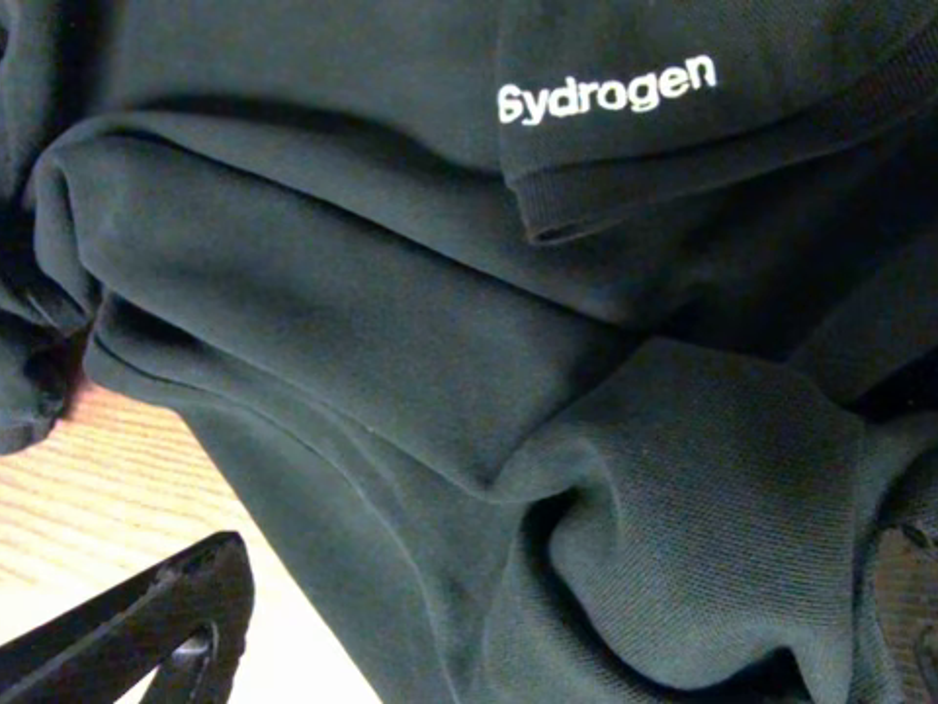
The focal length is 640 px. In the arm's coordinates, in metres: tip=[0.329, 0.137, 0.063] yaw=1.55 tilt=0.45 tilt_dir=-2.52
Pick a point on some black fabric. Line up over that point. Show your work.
Black fabric: at (573, 448)
Going straight down, the gripper lands at: (605, 509)
Gap right in the picture ≈ -0.007 m
Gap up in the picture ≈ 0.012 m
Picture right, in the arm's axes = (cos(yaw), sin(yaw)) = (cos(1.55), sin(1.55)) = (0.021, 1.000)
Picture up, in the arm's axes = (-sin(yaw), cos(yaw)) = (-1.000, 0.021)
Move = gap right · picture right + gap up · picture up = -0.007 · (0.021, 1.000) + 0.012 · (-1.000, 0.021) = (-0.012, -0.007) m
New position = tip + move = (0.329, 0.137) + (-0.012, -0.007) = (0.317, 0.130) m
Length of the move = √((-0.012)² + (-0.007)²) = 0.014 m
Lined up already (within 0.02 m)? 0.014 < 0.02, so yes
